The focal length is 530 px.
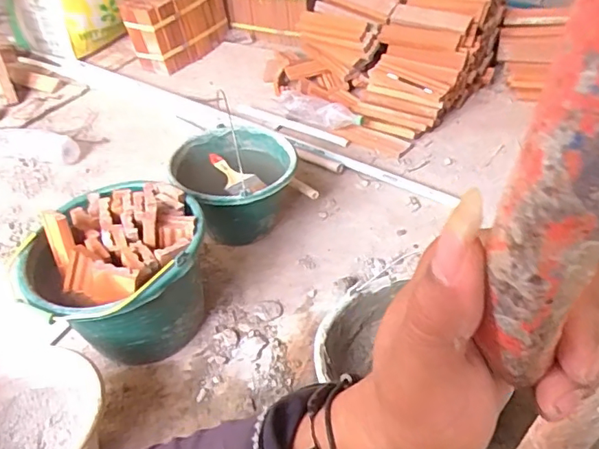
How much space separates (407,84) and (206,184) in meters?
0.673

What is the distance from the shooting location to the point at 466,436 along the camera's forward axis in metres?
0.163

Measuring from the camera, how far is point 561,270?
120 millimetres

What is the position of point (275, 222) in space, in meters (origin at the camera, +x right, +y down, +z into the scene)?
(-0.054, -0.004, 1.182)

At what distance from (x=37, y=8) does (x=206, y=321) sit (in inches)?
54.17

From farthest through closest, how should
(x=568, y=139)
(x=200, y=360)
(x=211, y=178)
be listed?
(x=211, y=178) > (x=200, y=360) > (x=568, y=139)

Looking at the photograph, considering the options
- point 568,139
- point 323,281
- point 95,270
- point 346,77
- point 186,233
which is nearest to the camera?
point 568,139

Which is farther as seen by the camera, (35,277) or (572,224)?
(35,277)

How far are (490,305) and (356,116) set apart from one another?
4.245 ft

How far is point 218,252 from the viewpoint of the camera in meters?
1.146

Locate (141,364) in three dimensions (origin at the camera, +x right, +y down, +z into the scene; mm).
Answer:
(-284, 251, 953)

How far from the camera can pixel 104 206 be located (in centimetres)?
92.8

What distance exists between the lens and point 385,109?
142.8cm

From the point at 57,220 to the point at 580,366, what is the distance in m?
0.846

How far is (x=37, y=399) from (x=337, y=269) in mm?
570

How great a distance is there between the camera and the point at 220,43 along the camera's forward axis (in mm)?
1870

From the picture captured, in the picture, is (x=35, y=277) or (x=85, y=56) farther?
(x=85, y=56)

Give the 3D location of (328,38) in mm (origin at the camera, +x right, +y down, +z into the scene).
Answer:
(83, -526, 1489)

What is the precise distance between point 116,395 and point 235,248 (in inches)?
14.68

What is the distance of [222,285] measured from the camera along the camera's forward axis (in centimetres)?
108.1

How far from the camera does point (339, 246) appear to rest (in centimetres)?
113.6

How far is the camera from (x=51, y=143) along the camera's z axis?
141.7 cm

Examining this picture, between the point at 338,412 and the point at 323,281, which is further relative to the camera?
the point at 323,281
